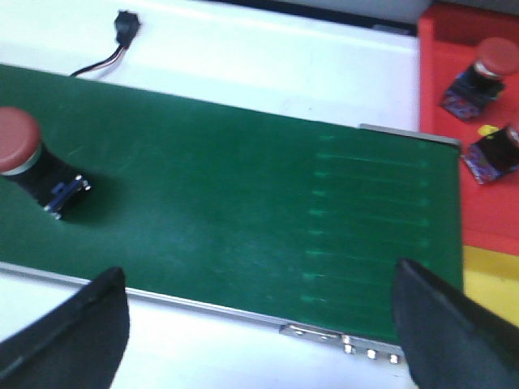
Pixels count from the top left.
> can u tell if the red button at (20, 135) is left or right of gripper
Left.
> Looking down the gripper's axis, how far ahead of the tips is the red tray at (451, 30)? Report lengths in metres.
0.345 metres.
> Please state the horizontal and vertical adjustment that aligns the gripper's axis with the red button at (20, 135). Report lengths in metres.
0.126 metres to the left / 0.022 metres up.
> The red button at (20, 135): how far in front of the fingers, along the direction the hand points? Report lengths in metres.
0.105 metres.
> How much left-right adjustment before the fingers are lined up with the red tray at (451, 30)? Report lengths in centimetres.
19.3 centimetres to the right.
